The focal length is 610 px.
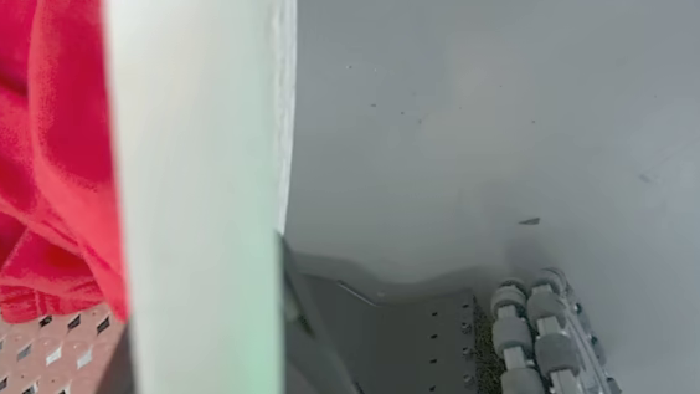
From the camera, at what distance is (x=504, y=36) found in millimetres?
445

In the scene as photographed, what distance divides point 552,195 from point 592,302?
108mm

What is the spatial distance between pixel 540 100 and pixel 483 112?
37 millimetres

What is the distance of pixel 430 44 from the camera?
1.482ft

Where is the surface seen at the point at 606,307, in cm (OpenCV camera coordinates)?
(20.2, 9.0, 54.7)

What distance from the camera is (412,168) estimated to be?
50.0cm

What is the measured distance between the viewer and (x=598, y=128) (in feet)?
1.55

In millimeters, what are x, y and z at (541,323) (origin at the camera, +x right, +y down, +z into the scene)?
(122, 83, 434)

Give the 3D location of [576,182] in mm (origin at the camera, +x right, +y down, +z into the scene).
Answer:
(161, -11, 493)

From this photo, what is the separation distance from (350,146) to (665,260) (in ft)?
0.82

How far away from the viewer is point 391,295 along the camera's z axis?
55.8 centimetres

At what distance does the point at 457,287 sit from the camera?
543 mm

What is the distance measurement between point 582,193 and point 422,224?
0.12 metres

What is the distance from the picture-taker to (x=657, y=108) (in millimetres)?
461

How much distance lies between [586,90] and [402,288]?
21.2cm

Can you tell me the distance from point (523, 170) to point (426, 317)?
5.29 inches

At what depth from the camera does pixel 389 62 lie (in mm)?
461

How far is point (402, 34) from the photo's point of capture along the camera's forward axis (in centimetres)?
44.9
